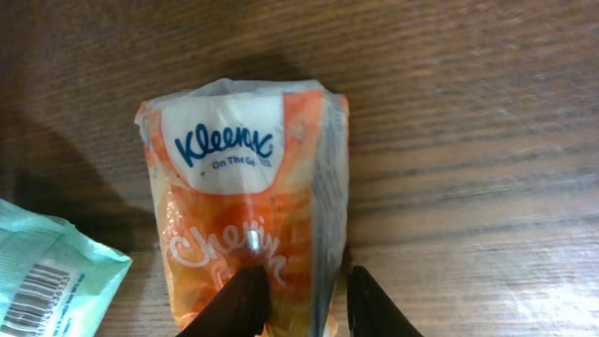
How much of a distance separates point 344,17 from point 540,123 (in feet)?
0.20

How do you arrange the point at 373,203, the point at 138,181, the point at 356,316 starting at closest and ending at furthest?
the point at 356,316 → the point at 373,203 → the point at 138,181

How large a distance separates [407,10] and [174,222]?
88 mm

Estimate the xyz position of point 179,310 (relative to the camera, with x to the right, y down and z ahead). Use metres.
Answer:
(-0.035, 0.042, 0.095)

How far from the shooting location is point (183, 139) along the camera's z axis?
0.270 ft

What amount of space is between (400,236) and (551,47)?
0.07 meters

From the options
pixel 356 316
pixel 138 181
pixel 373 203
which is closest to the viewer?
pixel 356 316

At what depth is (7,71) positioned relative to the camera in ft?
0.42

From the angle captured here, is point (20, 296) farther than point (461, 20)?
Yes

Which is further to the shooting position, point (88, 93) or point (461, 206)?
point (88, 93)

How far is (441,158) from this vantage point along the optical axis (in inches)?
3.70

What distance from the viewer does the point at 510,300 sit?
0.10m

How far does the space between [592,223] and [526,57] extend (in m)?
0.05

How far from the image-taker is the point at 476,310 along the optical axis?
0.324ft

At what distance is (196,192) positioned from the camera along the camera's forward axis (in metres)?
0.09

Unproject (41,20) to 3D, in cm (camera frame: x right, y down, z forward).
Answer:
(-9.8, -5.6, 12.0)

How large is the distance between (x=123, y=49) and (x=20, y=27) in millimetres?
48

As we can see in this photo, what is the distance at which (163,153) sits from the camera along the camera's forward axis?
0.09 meters

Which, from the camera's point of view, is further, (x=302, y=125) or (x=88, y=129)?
(x=88, y=129)

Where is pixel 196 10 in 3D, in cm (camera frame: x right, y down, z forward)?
(-3.4, -5.2, 10.4)

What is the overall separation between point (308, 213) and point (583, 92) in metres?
0.08

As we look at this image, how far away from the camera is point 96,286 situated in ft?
0.38

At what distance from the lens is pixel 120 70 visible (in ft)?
0.38
